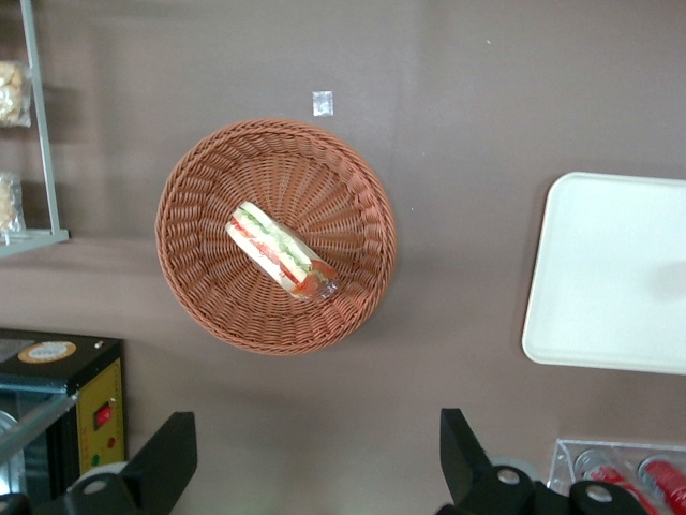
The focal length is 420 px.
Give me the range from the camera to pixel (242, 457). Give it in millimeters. 640 millimeters
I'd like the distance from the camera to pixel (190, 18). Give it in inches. 20.0 inches
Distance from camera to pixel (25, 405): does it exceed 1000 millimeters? nope
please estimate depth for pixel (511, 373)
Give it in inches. 23.6 inches
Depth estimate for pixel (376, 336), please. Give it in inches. 23.3 inches
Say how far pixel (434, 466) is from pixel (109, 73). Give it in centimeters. 71.2 centimeters
